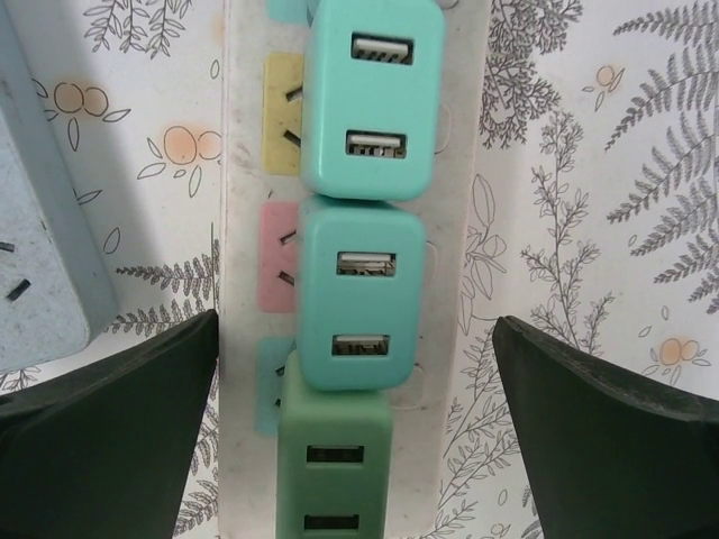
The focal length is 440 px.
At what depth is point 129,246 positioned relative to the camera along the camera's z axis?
0.15 meters

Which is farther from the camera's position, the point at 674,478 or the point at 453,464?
the point at 453,464

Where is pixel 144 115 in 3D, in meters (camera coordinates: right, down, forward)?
(-0.073, -0.052, 0.148)

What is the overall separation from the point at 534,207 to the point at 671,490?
0.420 ft

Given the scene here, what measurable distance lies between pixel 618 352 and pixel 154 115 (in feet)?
0.69

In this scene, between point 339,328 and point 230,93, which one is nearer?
point 339,328

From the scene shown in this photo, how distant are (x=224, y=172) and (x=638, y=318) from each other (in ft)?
0.60

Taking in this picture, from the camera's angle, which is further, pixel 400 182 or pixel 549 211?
pixel 549 211

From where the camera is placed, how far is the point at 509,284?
0.595 feet

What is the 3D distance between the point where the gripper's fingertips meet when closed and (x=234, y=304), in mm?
41

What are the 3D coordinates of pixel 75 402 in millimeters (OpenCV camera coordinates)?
(-49, 23, 75)

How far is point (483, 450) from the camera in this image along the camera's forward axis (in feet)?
0.64

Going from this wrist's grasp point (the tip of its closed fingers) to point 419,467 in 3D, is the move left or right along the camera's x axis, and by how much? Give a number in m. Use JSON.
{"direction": "right", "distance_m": 0.022}

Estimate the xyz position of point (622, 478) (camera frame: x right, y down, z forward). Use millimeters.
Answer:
(45, 37, 76)

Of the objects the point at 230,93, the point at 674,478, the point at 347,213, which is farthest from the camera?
the point at 230,93

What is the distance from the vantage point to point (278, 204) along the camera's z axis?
0.13 metres

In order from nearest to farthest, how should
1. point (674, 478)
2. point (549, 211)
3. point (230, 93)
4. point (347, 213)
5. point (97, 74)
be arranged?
point (674, 478) → point (347, 213) → point (230, 93) → point (97, 74) → point (549, 211)

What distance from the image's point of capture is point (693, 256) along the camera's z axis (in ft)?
0.63

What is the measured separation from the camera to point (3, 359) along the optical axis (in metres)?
0.13

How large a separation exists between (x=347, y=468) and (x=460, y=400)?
0.332 feet

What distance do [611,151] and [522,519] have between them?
6.66 inches

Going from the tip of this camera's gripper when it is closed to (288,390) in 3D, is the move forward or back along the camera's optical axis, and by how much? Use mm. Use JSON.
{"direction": "back", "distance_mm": 47}

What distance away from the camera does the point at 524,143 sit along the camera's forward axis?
0.17 m

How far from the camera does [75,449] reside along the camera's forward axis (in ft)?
0.25

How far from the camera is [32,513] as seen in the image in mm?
68

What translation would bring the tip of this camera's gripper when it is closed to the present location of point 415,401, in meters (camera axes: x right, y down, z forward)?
(0.020, 0.026, 0.001)

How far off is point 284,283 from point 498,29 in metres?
0.12
